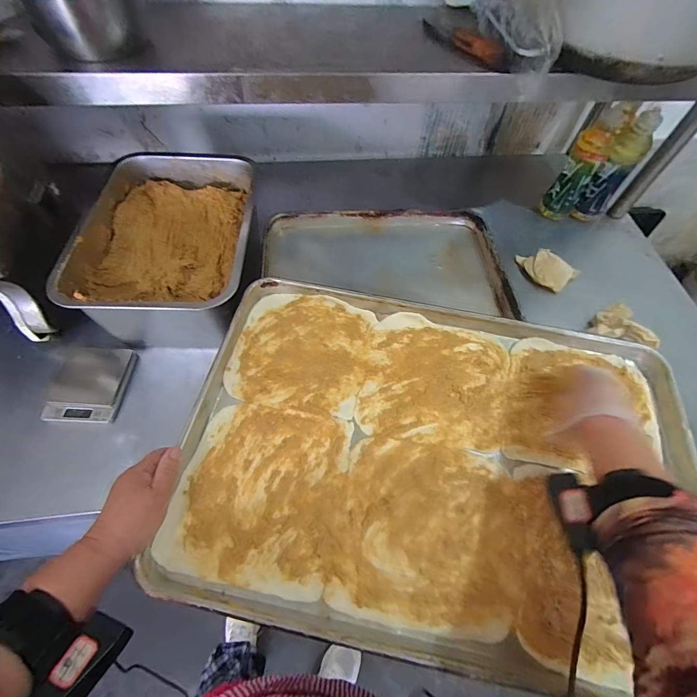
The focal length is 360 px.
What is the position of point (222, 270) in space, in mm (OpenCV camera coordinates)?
(-220, -136, 630)

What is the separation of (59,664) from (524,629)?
15.93 inches

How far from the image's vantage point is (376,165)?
92.1 centimetres

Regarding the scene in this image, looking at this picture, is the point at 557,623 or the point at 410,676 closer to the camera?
the point at 557,623

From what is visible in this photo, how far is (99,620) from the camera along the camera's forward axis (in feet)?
0.994

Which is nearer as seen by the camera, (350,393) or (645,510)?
(645,510)

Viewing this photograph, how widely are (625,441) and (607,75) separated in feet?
1.764

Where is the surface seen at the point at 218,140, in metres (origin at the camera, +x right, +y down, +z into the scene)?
(-0.319, -0.510, 0.886)

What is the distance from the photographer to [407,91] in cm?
86.5

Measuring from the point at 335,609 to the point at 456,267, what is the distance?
52.9 cm

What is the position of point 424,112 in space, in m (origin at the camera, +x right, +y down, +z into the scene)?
(0.191, -0.589, 0.902)

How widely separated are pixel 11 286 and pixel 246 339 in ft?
1.125

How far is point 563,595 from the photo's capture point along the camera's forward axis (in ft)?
1.229

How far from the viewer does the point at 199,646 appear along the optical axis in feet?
3.341

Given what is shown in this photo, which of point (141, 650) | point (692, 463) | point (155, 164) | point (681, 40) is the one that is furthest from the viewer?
point (141, 650)

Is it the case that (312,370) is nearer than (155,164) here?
Yes

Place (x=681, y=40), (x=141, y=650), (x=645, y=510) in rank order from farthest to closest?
(x=141, y=650), (x=681, y=40), (x=645, y=510)

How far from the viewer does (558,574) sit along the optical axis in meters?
0.385

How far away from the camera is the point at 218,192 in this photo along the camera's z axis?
700 mm

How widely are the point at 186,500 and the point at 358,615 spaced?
0.219 m

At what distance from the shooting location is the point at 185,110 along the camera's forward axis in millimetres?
838

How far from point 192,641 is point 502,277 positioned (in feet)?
4.050

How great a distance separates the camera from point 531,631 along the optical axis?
0.360 metres
